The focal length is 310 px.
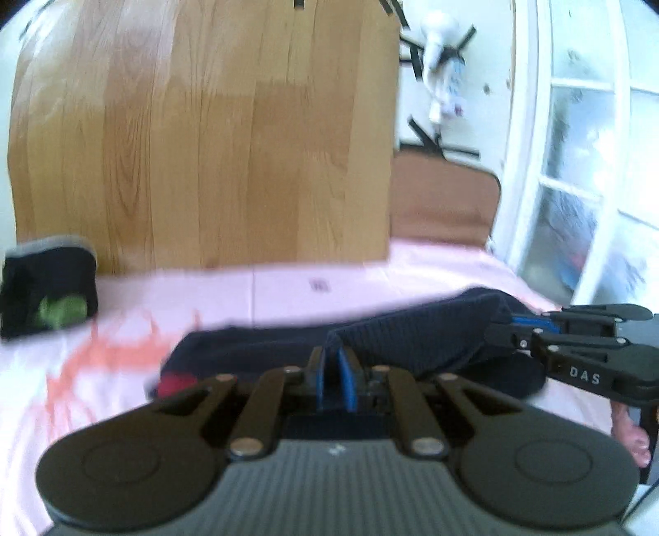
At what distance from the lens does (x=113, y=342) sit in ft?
0.985

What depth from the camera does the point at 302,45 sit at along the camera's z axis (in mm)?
409

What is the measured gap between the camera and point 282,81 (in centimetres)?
43.5

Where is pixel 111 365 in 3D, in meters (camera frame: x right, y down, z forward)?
(-0.249, 0.095, 0.264)

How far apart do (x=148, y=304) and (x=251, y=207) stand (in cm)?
23.8

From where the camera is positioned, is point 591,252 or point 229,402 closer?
point 229,402

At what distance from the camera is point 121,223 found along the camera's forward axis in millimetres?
436

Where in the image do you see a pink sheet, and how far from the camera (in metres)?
(288,289), 0.485 metres

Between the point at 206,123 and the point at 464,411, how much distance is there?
523 millimetres

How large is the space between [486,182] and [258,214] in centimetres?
55.4

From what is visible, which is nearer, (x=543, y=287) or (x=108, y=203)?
(x=108, y=203)

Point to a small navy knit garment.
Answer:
(416, 330)

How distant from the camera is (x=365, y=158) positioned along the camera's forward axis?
1.772 feet

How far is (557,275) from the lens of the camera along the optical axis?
0.635 metres

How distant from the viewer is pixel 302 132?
48.6cm

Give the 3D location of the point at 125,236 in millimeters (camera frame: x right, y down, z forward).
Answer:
(-372, -77, 447)

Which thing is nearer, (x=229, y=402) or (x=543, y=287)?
(x=229, y=402)

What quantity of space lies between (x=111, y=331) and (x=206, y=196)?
0.272m

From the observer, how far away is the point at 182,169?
44.4 cm
